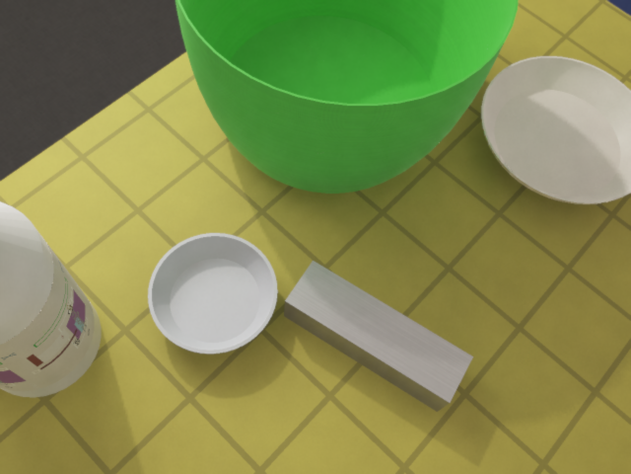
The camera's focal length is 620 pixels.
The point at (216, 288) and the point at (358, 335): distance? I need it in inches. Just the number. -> 3.3
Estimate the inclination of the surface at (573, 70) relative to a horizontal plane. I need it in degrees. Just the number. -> 57
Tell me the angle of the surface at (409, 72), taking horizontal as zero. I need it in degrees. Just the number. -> 0
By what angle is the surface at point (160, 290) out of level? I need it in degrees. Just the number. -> 59
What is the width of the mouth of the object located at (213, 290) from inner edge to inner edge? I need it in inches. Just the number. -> 2.5
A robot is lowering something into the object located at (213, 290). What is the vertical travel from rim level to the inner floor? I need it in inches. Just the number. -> 0.5
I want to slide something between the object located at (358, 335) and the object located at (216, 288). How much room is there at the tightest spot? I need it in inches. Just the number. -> 0.2
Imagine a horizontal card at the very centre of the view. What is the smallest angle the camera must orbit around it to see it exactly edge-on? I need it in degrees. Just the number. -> 64
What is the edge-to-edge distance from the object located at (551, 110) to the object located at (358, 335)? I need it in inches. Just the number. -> 4.4
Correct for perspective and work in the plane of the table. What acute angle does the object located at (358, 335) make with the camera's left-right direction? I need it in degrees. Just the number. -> 32
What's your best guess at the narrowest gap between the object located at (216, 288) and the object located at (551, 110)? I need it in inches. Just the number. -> 5.9
